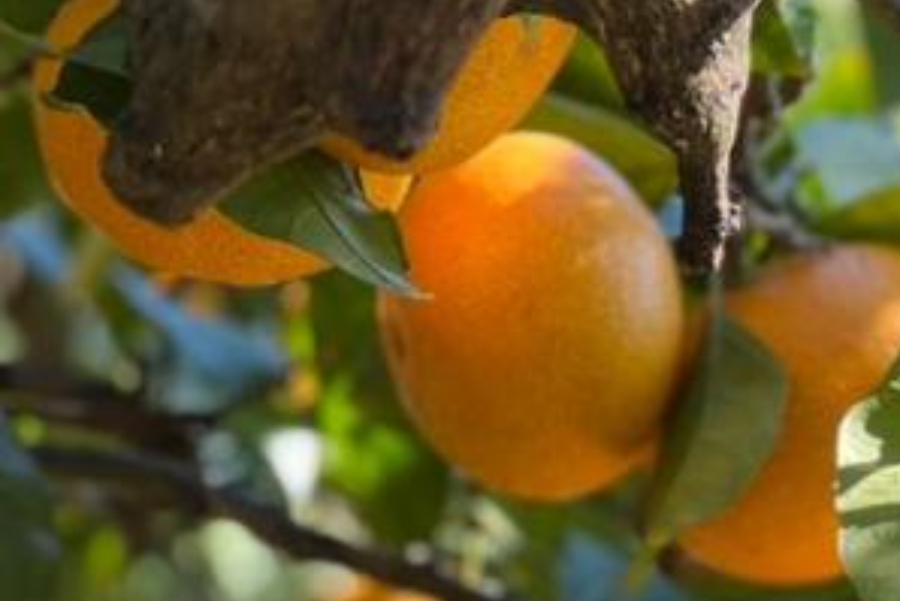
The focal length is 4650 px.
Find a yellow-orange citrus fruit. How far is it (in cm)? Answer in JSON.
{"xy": [536, 318], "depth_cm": 89.1}
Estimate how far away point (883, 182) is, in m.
1.017
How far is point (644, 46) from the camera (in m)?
0.761
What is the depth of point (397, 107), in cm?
70.1
